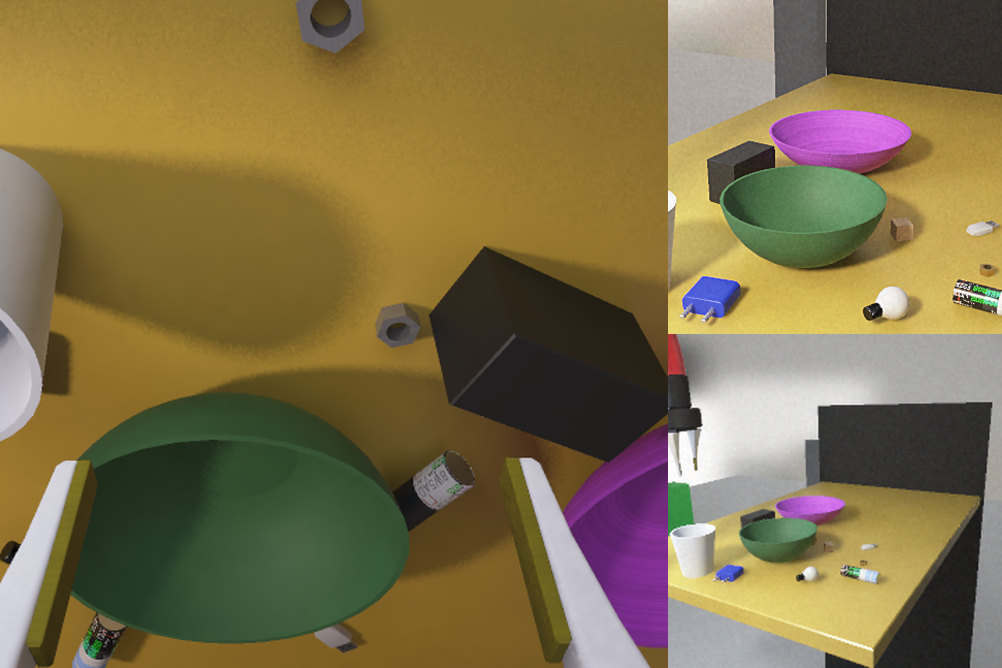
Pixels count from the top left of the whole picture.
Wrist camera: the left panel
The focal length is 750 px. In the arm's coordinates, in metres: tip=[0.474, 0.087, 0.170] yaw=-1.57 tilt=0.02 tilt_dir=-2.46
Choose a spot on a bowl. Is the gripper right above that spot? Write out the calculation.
Bowl: pixel (235, 522)
Where the gripper would land: (290, 53)
Gap right in the picture ≈ -0.032 m
Gap up in the picture ≈ -0.244 m
Picture right, in the arm's axes = (cos(yaw), sin(yaw)) = (cos(-1.57), sin(-1.57)) = (0.001, -1.000)
Picture up, in the arm's axes = (-sin(yaw), cos(yaw)) = (1.000, 0.001)
Move = gap right · picture right + gap up · picture up = -0.032 · (0.001, -1.000) + (-0.244) · (1.000, 0.001) = (-0.244, 0.032) m
Goal = tip + move = (0.474, 0.087) + (-0.244, 0.032) = (0.230, 0.119) m
Length of the move = √((-0.244)² + 0.032²) = 0.246 m
Lined up (within 0.02 m)? 0.246 ≥ 0.02, so no
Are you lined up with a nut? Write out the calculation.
Nut: pixel (334, 32)
Where the gripper would land: (290, 53)
Gap right in the picture ≈ 0.014 m
Gap up in the picture ≈ 0.008 m
Picture right, in the arm's axes = (cos(yaw), sin(yaw)) = (cos(-1.57), sin(-1.57)) = (0.001, -1.000)
Picture up, in the arm's axes = (-sin(yaw), cos(yaw)) = (1.000, 0.001)
Move = gap right · picture right + gap up · picture up = 0.014 · (0.001, -1.000) + 0.008 · (1.000, 0.001) = (0.008, -0.014) m
Goal = tip + move = (0.474, 0.087) + (0.008, -0.014) = (0.482, 0.073) m
Length of the move = √(0.008² + (-0.014)²) = 0.016 m
Lined up (within 0.02 m)? 0.016 < 0.02, so yes
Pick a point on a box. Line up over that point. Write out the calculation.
Box: pixel (547, 358)
Where the gripper would land: (290, 53)
Gap right in the picture ≈ 0.088 m
Gap up in the picture ≈ -0.087 m
Picture right, in the arm's axes = (cos(yaw), sin(yaw)) = (cos(-1.57), sin(-1.57)) = (0.001, -1.000)
Picture up, in the arm's axes = (-sin(yaw), cos(yaw)) = (1.000, 0.001)
Move = gap right · picture right + gap up · picture up = 0.088 · (0.001, -1.000) + (-0.087) · (1.000, 0.001) = (-0.087, -0.088) m
Goal = tip + move = (0.474, 0.087) + (-0.087, -0.088) = (0.387, -0.001) m
Length of the move = √((-0.087)² + (-0.088)²) = 0.124 m
Lined up before moving (within 0.02 m)? 0.124 ≥ 0.02, so no
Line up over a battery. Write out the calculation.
Battery: pixel (433, 487)
Where the gripper would land: (290, 53)
Gap right in the picture ≈ 0.067 m
Gap up in the picture ≈ -0.206 m
Picture right, in the arm's axes = (cos(yaw), sin(yaw)) = (cos(-1.57), sin(-1.57)) = (0.001, -1.000)
Picture up, in the arm's axes = (-sin(yaw), cos(yaw)) = (1.000, 0.001)
Move = gap right · picture right + gap up · picture up = 0.067 · (0.001, -1.000) + (-0.206) · (1.000, 0.001) = (-0.206, -0.067) m
Goal = tip + move = (0.474, 0.087) + (-0.206, -0.067) = (0.268, 0.020) m
Length of the move = √((-0.206)² + (-0.067)²) = 0.217 m
Lined up before moving (within 0.02 m)? 0.217 ≥ 0.02, so no
